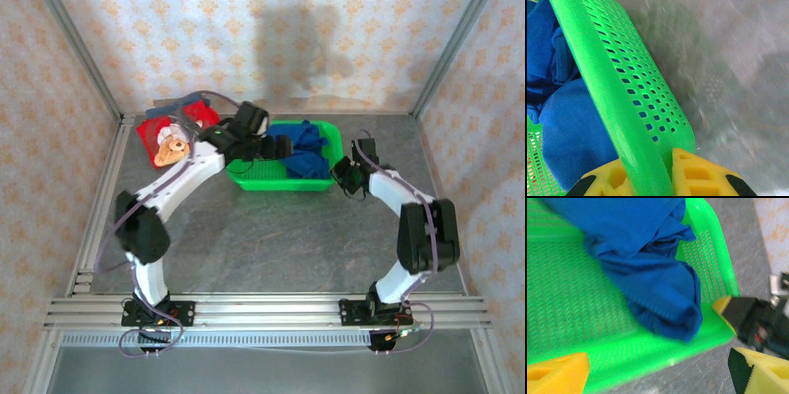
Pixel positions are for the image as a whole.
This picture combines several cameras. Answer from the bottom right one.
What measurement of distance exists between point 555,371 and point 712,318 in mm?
258

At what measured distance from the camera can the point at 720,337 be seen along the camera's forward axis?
0.250 metres

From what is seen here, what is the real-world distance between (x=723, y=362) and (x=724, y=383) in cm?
5.0

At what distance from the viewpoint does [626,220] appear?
196mm

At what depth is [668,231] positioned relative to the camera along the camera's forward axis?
24.5cm

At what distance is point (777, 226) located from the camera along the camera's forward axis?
0.531 metres

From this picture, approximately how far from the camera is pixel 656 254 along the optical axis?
0.797ft

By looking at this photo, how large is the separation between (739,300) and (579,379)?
24.1 cm

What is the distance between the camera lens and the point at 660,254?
273 millimetres

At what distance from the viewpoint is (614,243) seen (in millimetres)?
206

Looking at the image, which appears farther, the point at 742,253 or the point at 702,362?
the point at 742,253

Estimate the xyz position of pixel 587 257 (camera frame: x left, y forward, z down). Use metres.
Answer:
(0.115, 0.269, -0.065)

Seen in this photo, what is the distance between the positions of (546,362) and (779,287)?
0.981 ft

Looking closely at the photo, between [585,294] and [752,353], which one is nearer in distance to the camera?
[752,353]

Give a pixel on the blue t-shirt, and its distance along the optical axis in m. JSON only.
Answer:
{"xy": [654, 291], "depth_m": 0.231}

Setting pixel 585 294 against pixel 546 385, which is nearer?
pixel 546 385

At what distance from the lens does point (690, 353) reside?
0.711 ft

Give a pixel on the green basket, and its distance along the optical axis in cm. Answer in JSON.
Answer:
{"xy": [707, 247], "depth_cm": 29.0}

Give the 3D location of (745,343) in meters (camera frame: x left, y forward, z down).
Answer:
(-0.139, 0.247, 0.074)
